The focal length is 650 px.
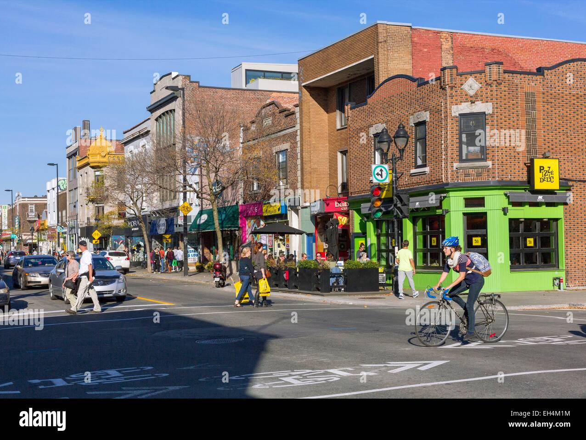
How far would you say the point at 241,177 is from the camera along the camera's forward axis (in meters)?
37.7

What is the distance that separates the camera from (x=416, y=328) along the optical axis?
1170 cm

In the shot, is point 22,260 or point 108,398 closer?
point 108,398

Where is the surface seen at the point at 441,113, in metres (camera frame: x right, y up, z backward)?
(5.69, 4.09, -25.12)

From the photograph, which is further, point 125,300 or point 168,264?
point 168,264

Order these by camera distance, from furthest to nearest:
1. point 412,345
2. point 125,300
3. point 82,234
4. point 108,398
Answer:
point 82,234, point 125,300, point 412,345, point 108,398

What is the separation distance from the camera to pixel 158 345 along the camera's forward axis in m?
12.3

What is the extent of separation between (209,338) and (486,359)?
5.43 m

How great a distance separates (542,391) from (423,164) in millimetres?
19116

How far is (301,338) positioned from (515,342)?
4022 mm

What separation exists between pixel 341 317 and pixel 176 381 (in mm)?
8804

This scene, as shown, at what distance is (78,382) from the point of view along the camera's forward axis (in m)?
8.89

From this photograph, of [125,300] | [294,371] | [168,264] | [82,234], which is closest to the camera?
[294,371]

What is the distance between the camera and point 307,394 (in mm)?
7843

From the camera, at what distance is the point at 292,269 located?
25860 mm

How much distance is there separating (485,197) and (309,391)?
18.1 metres

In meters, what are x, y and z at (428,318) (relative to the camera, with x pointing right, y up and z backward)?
(2.41, -1.75, -11.67)

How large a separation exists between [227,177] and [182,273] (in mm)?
7503

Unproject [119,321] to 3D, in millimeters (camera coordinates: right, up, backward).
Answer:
(-4306, -2521, -16278)

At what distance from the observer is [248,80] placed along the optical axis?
229 feet

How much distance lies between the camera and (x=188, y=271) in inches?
1665

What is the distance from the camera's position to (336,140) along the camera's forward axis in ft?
115

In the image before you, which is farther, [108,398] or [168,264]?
[168,264]
